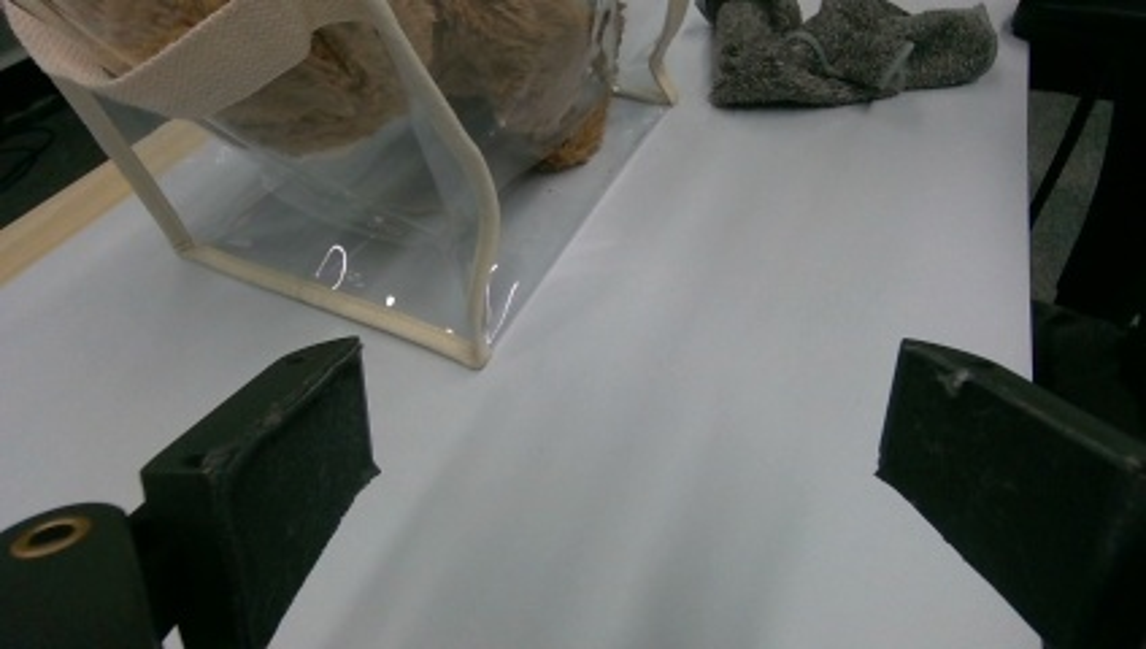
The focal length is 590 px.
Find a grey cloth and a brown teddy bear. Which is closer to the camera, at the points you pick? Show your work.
Grey cloth: at (866, 52), depth ≈ 37.7 cm
Brown teddy bear: at (506, 50), depth ≈ 25.5 cm
Compare the depths: 25.5 < 37.7
Closer: brown teddy bear
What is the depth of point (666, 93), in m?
0.400
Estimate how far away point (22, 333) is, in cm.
30.7
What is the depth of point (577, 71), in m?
0.304
